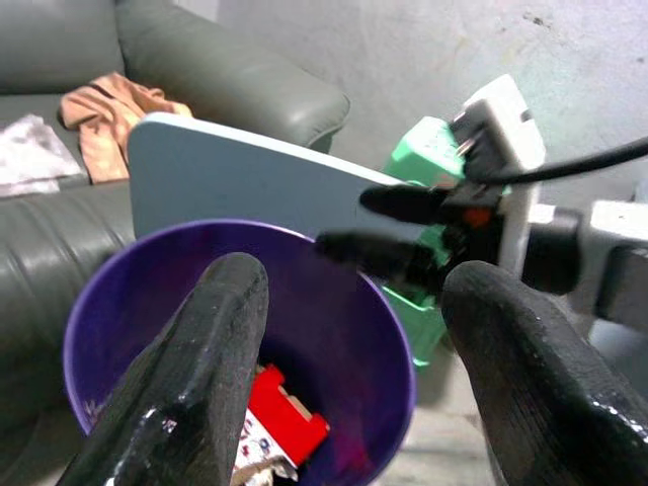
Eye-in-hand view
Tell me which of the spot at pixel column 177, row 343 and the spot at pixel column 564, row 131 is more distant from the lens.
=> the spot at pixel column 564, row 131
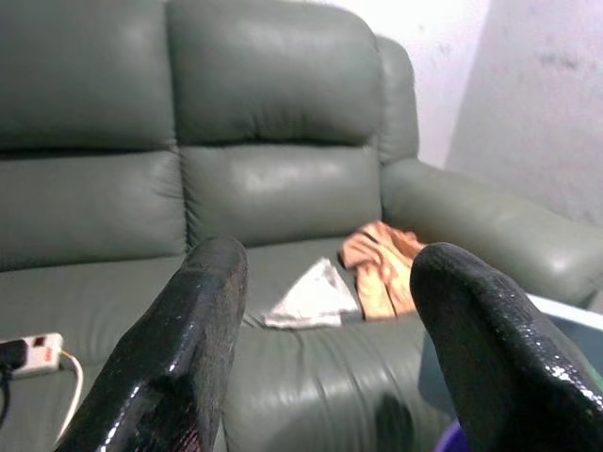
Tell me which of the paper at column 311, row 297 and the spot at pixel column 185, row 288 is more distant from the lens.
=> the paper at column 311, row 297
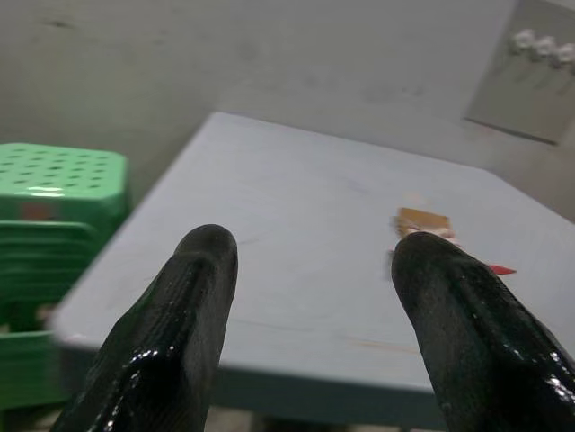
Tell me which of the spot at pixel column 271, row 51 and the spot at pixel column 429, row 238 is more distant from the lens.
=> the spot at pixel column 271, row 51
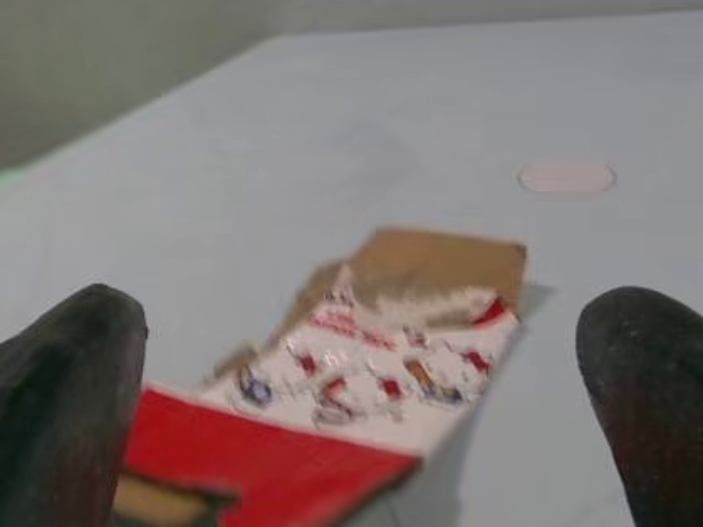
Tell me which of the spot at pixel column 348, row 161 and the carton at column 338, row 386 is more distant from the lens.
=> the spot at pixel column 348, row 161
